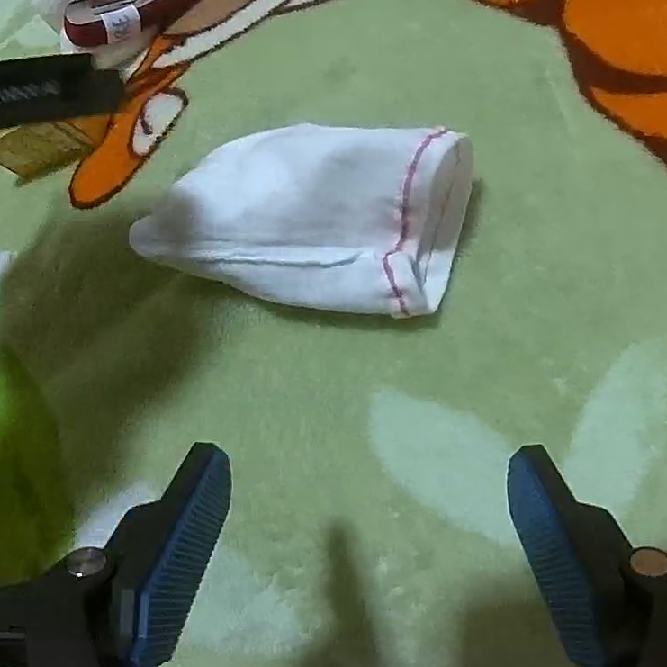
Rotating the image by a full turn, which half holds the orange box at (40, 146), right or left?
Left.
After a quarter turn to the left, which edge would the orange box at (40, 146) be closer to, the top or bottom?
Bottom.
